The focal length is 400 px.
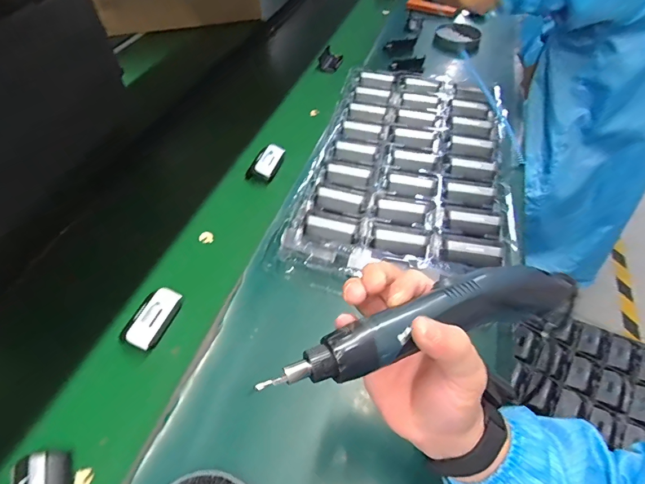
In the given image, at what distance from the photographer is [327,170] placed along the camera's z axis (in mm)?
595

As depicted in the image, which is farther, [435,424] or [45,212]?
[45,212]

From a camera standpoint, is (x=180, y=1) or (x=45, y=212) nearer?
(x=45, y=212)

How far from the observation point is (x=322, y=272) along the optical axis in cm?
51.4

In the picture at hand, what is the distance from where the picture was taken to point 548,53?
758 mm

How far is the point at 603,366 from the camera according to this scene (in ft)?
2.72

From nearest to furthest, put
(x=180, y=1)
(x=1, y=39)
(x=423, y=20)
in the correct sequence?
(x=1, y=39), (x=423, y=20), (x=180, y=1)

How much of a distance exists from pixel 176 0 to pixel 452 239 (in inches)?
43.04

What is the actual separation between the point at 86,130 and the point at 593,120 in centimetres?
88.4

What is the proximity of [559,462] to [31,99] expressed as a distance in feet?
2.46

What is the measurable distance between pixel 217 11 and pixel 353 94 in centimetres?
68.3

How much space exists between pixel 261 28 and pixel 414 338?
111.6 centimetres

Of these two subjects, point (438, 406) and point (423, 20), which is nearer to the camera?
point (438, 406)

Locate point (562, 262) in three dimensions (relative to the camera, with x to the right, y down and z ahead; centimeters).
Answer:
(55.3, 4.6, 91.7)

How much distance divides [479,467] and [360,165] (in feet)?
1.41

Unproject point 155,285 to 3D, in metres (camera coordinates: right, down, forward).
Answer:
(-0.239, 0.062, 0.570)

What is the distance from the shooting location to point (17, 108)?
553 millimetres

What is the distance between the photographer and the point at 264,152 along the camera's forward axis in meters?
0.69

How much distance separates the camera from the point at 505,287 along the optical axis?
0.906ft

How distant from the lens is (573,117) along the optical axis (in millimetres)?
759

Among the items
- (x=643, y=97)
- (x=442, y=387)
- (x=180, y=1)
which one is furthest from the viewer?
(x=180, y=1)

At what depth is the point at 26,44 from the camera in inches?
21.66

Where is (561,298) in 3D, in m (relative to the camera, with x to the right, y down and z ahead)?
(0.173, 0.041, 0.290)
